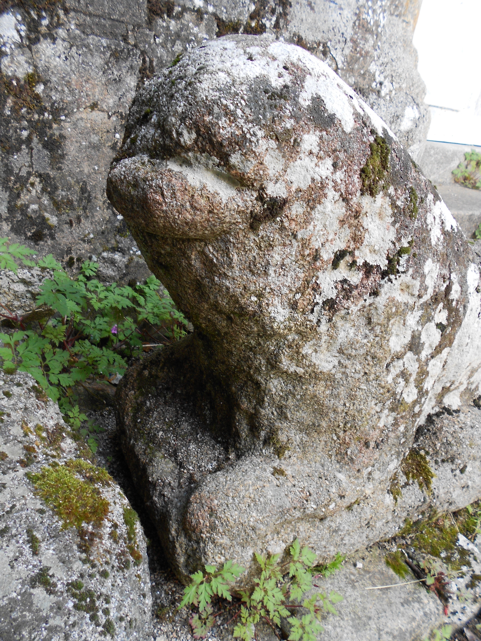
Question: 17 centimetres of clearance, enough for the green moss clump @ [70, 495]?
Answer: yes

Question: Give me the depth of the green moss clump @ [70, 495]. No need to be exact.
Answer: 59 centimetres

